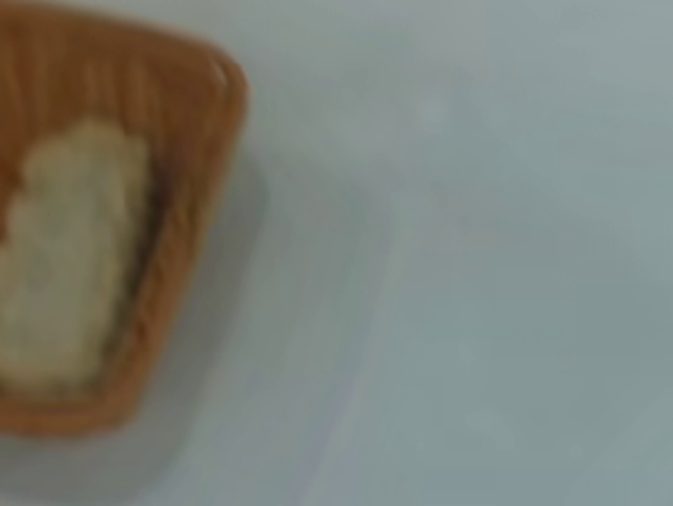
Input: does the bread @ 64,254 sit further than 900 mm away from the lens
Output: No.
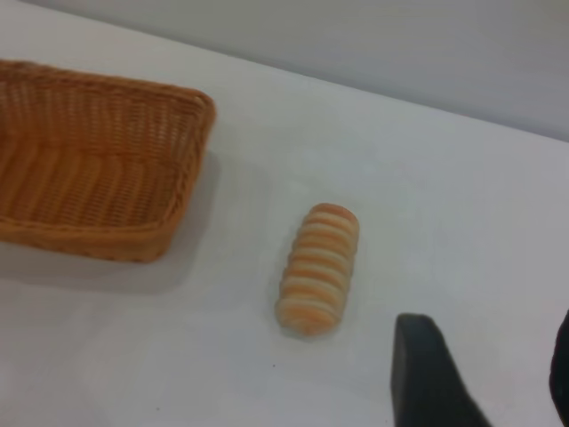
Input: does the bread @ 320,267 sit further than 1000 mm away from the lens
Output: No.
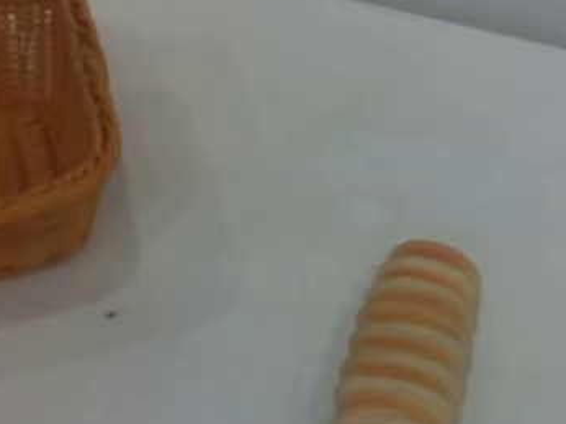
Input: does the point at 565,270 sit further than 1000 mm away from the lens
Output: No.
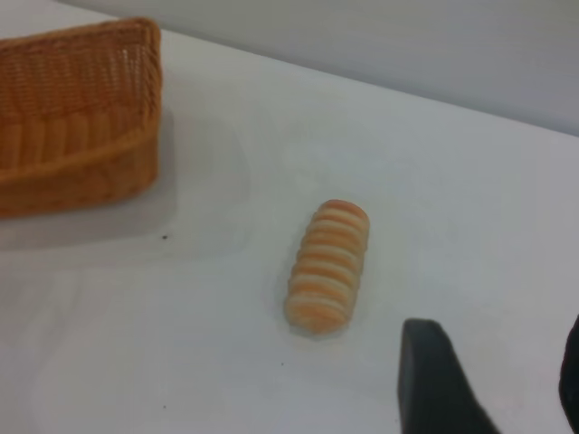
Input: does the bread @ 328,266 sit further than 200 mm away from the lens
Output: Yes.
